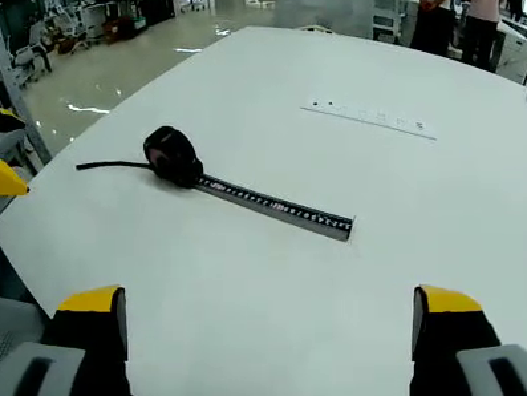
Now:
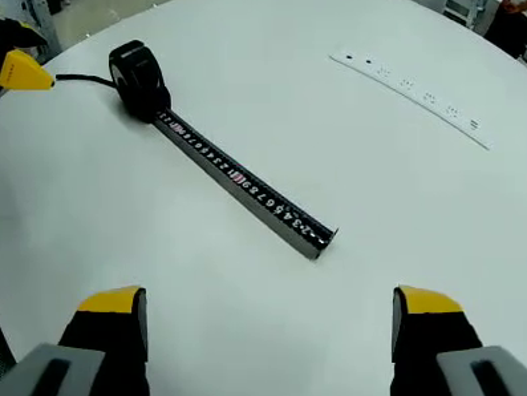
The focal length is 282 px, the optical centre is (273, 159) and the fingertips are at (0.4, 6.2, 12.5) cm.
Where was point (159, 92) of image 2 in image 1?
[196, 164]
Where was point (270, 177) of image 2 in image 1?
[298, 199]
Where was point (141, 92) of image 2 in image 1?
[183, 166]
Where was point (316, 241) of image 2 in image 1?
[344, 228]
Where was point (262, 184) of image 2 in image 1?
[296, 205]
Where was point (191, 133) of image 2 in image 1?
[231, 187]
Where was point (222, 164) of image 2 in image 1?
[263, 201]
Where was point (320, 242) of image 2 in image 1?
[347, 228]
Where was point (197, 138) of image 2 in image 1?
[237, 190]
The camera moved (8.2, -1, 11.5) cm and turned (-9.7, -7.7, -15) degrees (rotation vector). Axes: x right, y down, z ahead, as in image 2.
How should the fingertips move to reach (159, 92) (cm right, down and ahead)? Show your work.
Match in image 1: (196, 164)
Lens distortion: too large to triangulate
Depth by eye ≈ 30.0 cm
Right of the camera ≈ -13.1 cm
Down from the camera ≈ -7.8 cm
From the fingertips = (right, down, depth) − fingertips = (-13.1, -7.8, 30.0) − (0.4, 6.2, 12.5) = (-13.5, -14.0, 17.5) cm
Would the fingertips close on that exact spot? no
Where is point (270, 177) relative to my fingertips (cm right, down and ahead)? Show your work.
Match in image 1: (298, 199)
Lens distortion: small
Corrected for the turn = (298, 199) rotated by (9.7, 7.7, 15) degrees = (331, 162)
Shift in x = 331 − 270 = 61 px
Pixels from centre = 331 − 273 = 58 px
Depth = (focal length × move right − pixels from centre × move ahead) ÷ shift = (282 × 8.2 − 58 × 11.5) ÷ 61 = (2312.4 − 667) ÷ 61 = 1645.4 ÷ 61 = 27.0 cm
Right of the camera = (x − centre x) × depth ÷ focal length = (270 − 273) × 27.0 ÷ 282 = -0.3 cm
Down from the camera = (y − centre y) × depth ÷ focal length = (177 − 159) × 27.0 ÷ 282 = 1.7 cm
From the fingertips = (right, down, depth) − fingertips = (-0.3, 1.7, 27.0) − (0.4, 6.2, 12.5) = (-0.7, -4.5, 14.5) cm
Would the fingertips close on that exact spot? no
